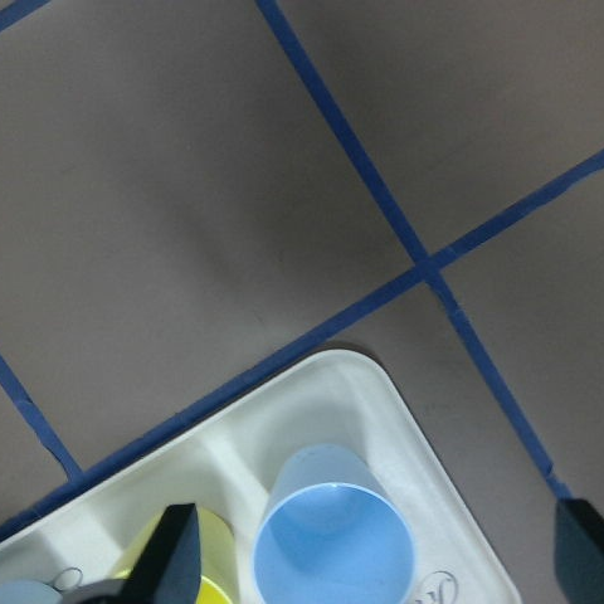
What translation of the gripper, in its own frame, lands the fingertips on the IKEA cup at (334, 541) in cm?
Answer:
Left 0.9 cm; down 9.2 cm; forward 15.6 cm.
